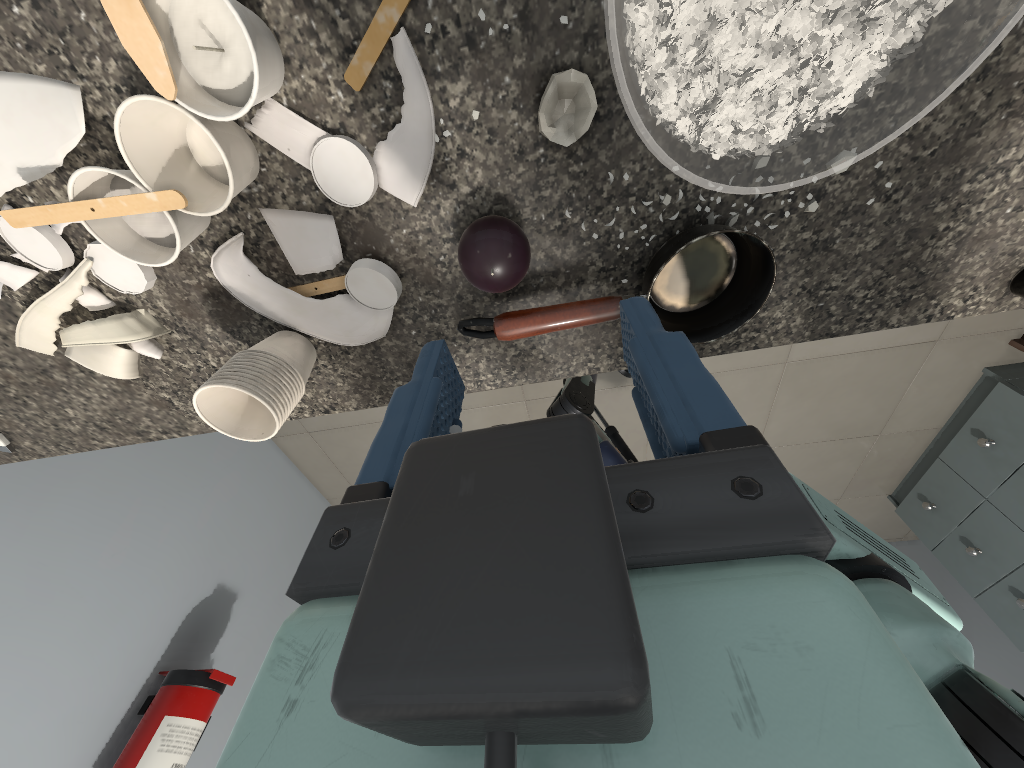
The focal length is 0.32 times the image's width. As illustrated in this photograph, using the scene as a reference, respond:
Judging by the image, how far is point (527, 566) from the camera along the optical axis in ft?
0.130

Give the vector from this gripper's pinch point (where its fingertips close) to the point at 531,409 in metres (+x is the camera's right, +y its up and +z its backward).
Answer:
(0.065, -0.114, -1.232)

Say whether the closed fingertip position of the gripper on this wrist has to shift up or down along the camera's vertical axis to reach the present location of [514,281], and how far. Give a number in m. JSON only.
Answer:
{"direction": "up", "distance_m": 0.052}

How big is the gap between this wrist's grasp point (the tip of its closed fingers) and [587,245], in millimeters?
144

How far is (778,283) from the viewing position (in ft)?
0.919

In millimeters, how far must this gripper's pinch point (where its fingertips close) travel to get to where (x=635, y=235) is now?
157

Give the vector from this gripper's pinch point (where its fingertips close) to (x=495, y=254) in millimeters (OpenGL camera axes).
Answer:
(-20, 64, -66)

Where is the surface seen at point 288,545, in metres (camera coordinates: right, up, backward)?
(-0.939, -0.679, -1.521)

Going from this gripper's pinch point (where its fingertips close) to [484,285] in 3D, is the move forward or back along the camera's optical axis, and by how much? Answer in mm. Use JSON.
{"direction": "forward", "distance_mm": 82}

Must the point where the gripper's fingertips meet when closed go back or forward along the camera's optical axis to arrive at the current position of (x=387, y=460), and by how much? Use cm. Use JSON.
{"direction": "back", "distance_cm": 5.3}

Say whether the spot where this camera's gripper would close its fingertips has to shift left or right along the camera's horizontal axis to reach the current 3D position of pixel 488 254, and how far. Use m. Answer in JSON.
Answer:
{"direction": "left", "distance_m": 0.025}

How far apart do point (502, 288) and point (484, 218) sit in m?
0.045

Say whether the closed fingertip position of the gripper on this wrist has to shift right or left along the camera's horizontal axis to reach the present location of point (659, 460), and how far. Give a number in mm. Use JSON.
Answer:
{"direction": "right", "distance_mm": 19}

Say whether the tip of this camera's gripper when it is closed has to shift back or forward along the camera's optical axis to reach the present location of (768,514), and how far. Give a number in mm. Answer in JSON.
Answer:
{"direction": "back", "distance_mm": 99}

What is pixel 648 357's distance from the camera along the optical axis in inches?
4.37

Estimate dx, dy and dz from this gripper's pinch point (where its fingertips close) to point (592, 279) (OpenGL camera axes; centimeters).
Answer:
(5.2, 6.5, -12.3)

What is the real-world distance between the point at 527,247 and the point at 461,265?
4.5cm

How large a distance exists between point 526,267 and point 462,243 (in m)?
0.044

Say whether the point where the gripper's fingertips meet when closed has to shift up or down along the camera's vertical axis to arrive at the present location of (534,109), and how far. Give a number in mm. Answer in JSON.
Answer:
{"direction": "up", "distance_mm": 147}

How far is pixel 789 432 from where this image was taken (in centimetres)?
144.8
